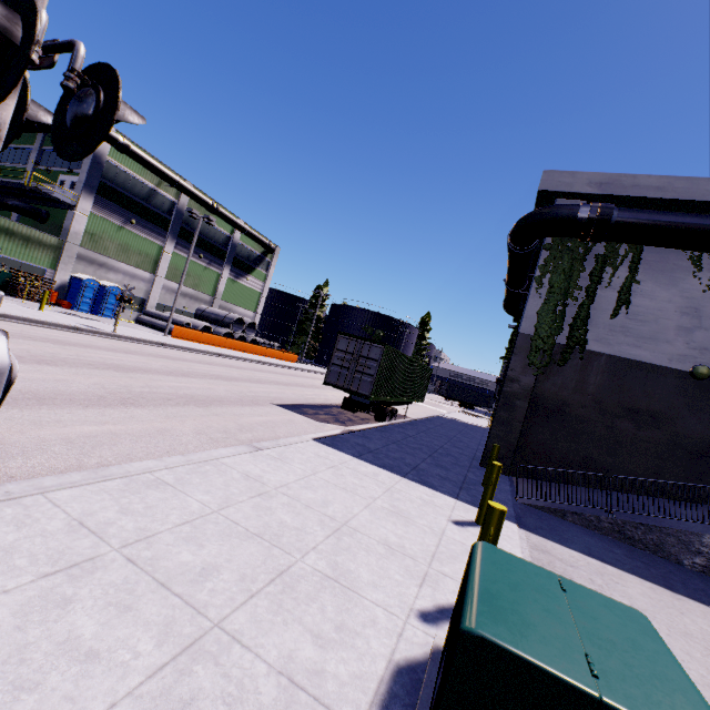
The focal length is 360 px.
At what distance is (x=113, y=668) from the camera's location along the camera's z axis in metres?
2.22

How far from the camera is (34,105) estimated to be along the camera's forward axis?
311 cm

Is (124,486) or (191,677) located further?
(124,486)

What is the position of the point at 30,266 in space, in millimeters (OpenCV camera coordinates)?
(-24266, -6595, 26547)

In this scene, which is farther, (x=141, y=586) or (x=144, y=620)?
(x=141, y=586)

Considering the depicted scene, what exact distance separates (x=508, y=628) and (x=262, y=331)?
7363 centimetres

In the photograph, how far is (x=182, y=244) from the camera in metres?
37.1

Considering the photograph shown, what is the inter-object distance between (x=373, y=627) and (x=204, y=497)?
2.64 meters

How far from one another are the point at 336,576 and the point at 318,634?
2.81ft

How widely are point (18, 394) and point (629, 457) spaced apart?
1632 centimetres

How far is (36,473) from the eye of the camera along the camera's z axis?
4.56 meters

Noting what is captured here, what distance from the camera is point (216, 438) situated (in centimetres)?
797

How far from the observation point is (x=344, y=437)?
1066 cm

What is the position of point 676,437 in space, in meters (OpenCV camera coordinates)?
(9.97, 2.57, 11.02)

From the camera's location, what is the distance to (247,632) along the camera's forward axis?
2770mm

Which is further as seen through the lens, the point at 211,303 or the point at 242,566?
the point at 211,303

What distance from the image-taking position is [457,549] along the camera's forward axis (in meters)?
5.33

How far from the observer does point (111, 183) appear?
29.8 m

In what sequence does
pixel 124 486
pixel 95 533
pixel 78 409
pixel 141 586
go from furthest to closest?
1. pixel 78 409
2. pixel 124 486
3. pixel 95 533
4. pixel 141 586

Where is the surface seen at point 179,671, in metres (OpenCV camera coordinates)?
(-1.15, 2.06, 2.31)

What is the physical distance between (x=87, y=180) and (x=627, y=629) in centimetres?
3782

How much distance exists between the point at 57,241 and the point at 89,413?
94.1 ft

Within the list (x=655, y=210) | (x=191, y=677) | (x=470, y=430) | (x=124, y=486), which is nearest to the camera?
(x=191, y=677)
